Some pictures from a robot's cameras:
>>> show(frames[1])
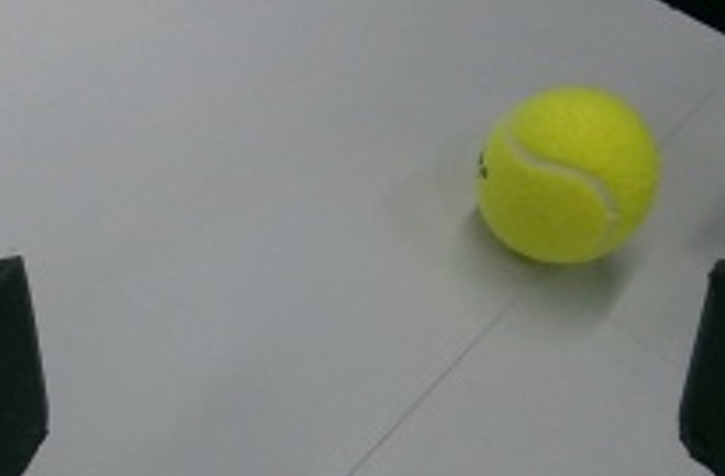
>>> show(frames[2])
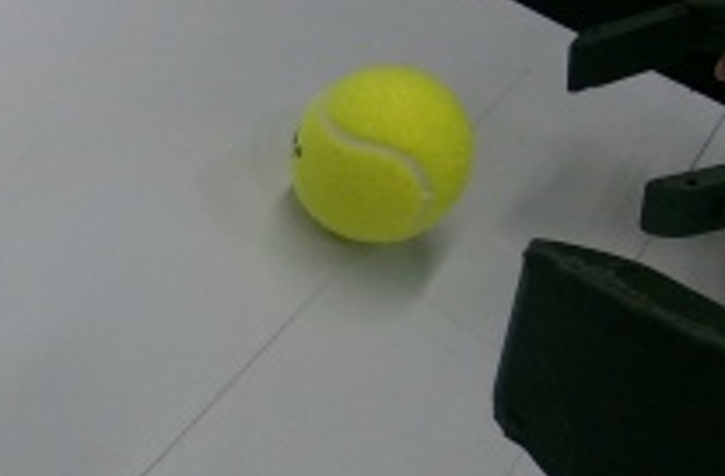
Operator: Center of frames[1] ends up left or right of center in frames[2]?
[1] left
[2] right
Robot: 1
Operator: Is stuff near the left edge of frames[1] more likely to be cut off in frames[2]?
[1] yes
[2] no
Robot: 1
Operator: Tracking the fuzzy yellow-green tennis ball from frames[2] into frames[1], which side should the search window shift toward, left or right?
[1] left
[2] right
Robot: 2
